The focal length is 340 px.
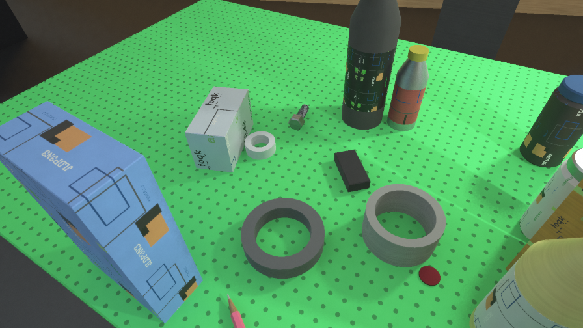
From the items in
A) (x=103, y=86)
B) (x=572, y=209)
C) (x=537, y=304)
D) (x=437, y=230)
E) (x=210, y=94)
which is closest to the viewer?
(x=537, y=304)

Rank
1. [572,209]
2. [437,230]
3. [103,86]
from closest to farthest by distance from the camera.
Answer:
[572,209] → [437,230] → [103,86]

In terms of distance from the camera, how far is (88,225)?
258mm

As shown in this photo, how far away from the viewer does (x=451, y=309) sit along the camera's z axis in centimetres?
40.1

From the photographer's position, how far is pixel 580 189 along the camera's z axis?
0.316m

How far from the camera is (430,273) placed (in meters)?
0.431

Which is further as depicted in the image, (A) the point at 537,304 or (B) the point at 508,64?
(B) the point at 508,64

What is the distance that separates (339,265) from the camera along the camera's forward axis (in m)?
0.443

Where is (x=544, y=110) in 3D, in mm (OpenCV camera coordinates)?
(375, -79, 511)

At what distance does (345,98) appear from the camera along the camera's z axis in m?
0.609

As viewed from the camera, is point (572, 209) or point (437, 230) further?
point (437, 230)

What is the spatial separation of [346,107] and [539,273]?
15.88 inches

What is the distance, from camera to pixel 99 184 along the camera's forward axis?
0.255 m

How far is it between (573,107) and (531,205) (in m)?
0.151

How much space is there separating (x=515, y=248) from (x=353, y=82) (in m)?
0.334

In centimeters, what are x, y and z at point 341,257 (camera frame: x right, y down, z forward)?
(6.6, 12.2, 45.2)

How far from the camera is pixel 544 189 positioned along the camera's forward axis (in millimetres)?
423

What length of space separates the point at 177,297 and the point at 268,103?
16.21 inches

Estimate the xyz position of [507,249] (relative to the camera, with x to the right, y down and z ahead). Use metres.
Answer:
(0.284, 0.112, 0.452)

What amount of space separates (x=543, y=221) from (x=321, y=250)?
10.90 inches

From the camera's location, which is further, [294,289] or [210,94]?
[210,94]

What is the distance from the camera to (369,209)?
1.461ft

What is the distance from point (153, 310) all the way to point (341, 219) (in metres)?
0.264
